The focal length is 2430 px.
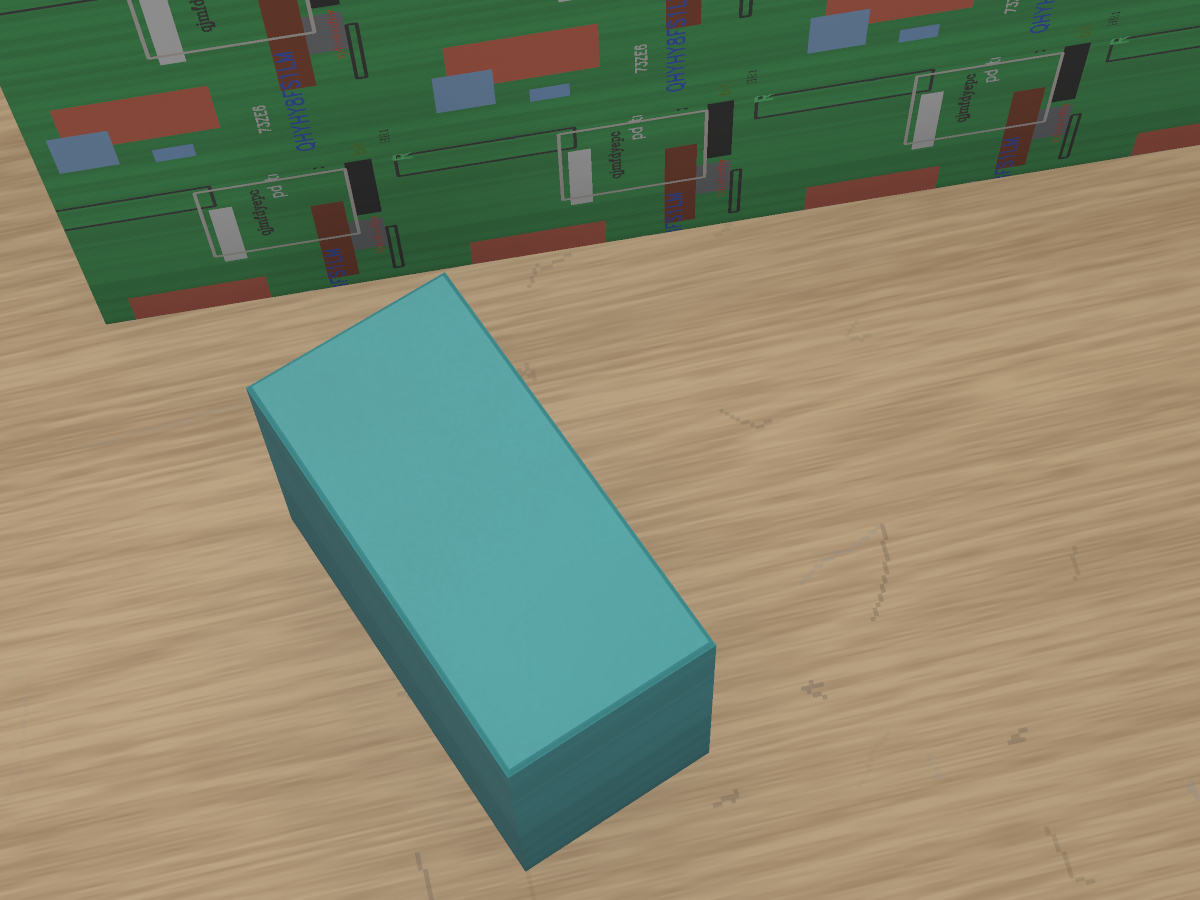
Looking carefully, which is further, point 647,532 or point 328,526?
point 647,532

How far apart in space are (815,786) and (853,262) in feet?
0.32

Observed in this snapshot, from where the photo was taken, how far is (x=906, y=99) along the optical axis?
416 millimetres

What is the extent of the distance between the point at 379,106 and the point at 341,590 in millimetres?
82

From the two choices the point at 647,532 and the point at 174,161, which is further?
the point at 647,532

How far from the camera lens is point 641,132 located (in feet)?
1.35

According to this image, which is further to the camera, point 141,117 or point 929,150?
point 929,150

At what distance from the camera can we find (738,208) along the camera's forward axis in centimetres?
44.0

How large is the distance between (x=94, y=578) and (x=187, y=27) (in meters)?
0.10

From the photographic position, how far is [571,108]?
40.0 centimetres

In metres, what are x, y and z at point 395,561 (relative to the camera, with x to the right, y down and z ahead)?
(-0.030, 0.017, 0.361)

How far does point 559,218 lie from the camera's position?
0.43 m

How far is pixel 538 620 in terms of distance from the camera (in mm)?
356

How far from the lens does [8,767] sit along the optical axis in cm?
40.4

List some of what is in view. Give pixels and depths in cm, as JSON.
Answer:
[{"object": "box", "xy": [489, 568], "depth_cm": 36.0}]

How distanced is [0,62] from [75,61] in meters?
0.01

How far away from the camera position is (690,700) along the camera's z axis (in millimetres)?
371

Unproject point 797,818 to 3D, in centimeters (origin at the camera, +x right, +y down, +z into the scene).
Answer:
(3.2, 6.0, 39.8)
